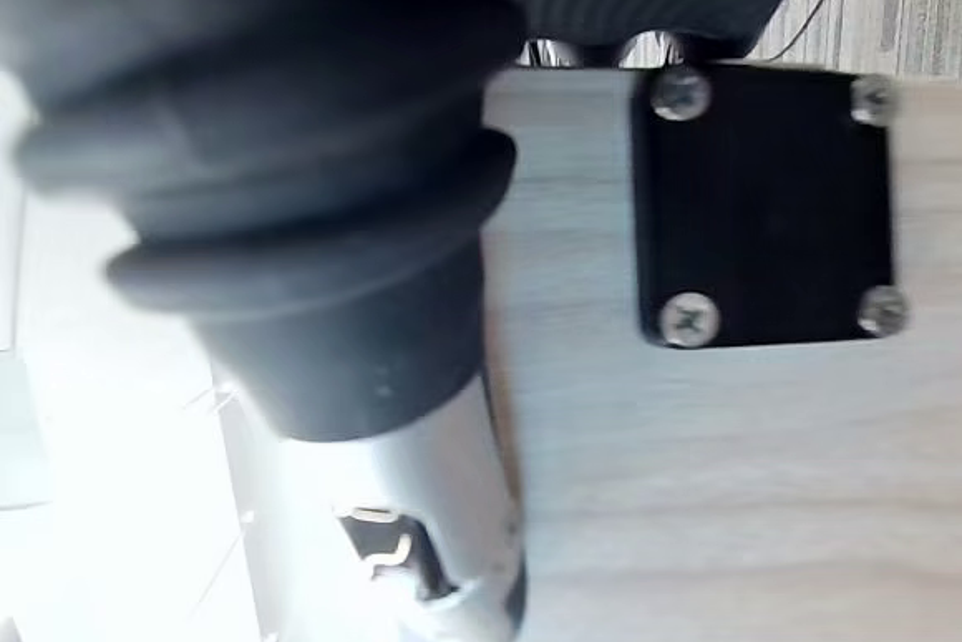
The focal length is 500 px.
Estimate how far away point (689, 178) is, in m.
0.076
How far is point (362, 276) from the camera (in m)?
0.048
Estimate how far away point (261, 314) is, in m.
0.047
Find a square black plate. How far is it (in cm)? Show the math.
Position in the image: (763, 203)
Endpoints: (758, 65), (774, 344)
Size in pixels = √((774 - 758)² + (344 - 65)²) = 279 px
Actual size ≈ 4.3 cm
Depth = focal length · actual size / size in pixels = 500 · 4.3 / 279 = 7.7 cm
